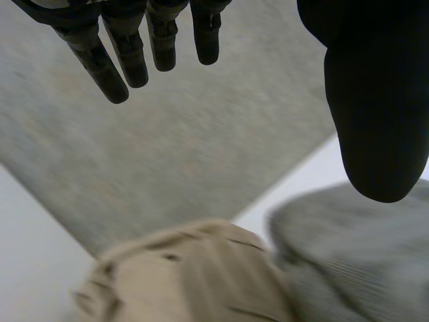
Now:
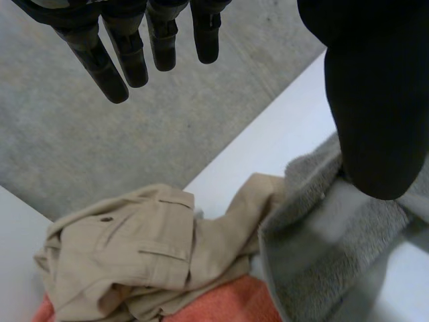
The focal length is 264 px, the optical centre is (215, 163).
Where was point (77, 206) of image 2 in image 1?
[109, 232]
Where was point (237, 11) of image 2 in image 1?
[302, 46]
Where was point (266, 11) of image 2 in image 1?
hidden
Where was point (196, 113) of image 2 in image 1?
[248, 145]
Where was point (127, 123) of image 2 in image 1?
[176, 147]
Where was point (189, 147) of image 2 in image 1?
[236, 180]
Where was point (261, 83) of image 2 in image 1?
[317, 121]
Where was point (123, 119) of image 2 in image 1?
[174, 143]
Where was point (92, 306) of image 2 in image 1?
out of view
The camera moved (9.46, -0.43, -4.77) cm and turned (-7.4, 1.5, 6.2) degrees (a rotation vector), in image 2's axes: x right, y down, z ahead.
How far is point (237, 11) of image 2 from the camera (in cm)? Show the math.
Match in image 1: (302, 46)
Lens distortion: small
With the camera's turn undone = (302, 46) rotated by (7.4, -1.5, -6.2) degrees = (285, -6)
Parallax in x = 285 - 237 = 48 px
Pixels from centre = 285 - 215 = 70 px
Depth = (focal length * move right - pixels from centre * move ahead) / parallax = (264 * 9.46 - 70 * (-4.77)) / 48 = (2497.44 - (-333.9)) / 48 = 2831.34 / 48 = 59.0 cm
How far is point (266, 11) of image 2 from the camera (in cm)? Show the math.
Match in image 1: hidden, so can't triangulate
Estimated depth ~ 61.2 cm
